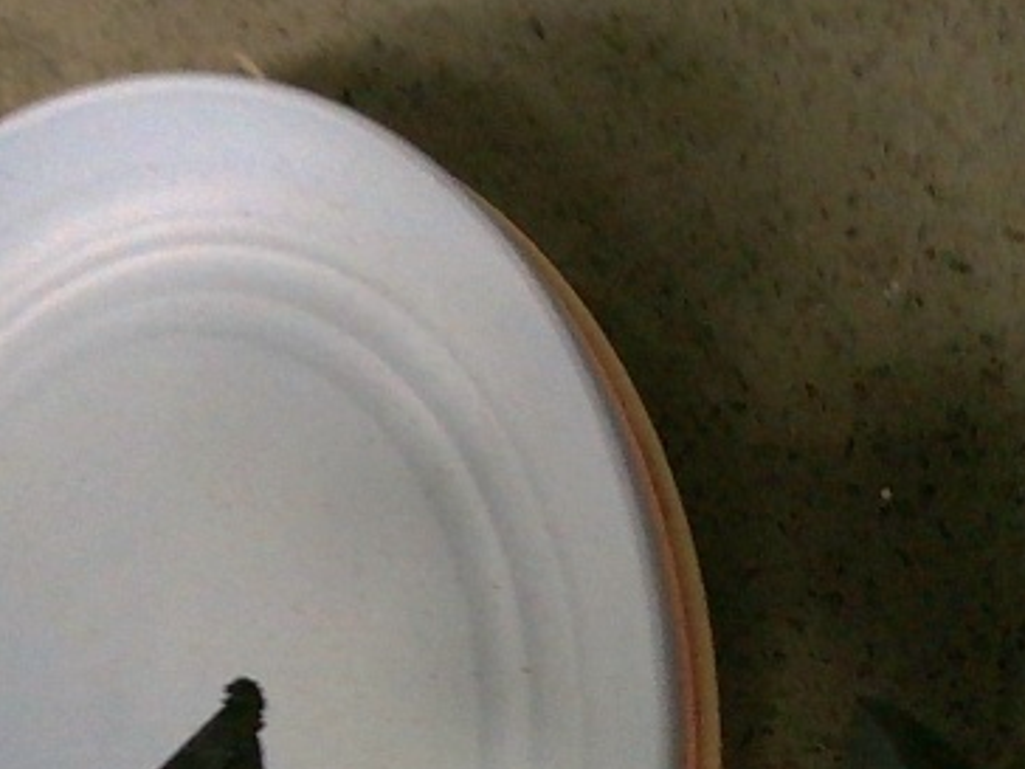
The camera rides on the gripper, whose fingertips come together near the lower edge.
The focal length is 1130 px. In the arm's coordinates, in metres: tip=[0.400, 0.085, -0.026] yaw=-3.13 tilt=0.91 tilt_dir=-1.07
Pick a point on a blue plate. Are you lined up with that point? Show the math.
Blue plate: at (114, 609)
Going straight down, the gripper lands at: (699, 742)
Gap right in the picture ≈ -0.115 m
Gap up in the picture ≈ 0.024 m
Picture right, in the arm's axes = (cos(yaw), sin(yaw)) = (cos(-3.13), sin(-3.13)) = (-1.000, -0.012)
Picture up, in the arm's axes = (-sin(yaw), cos(yaw)) = (0.012, -1.000)
Move = gap right * picture right + gap up * picture up = -0.115 * (-1.000, -0.012) + 0.024 * (0.012, -1.000) = (0.115, -0.023) m
New position = tip + move = (0.400, 0.085) + (0.115, -0.023) = (0.515, 0.062) m
Length of the move = sqrt(0.115^2 + (-0.023)^2) = 0.117 m
Lined up (within 0.02 m)? 0.117 >= 0.02, so no
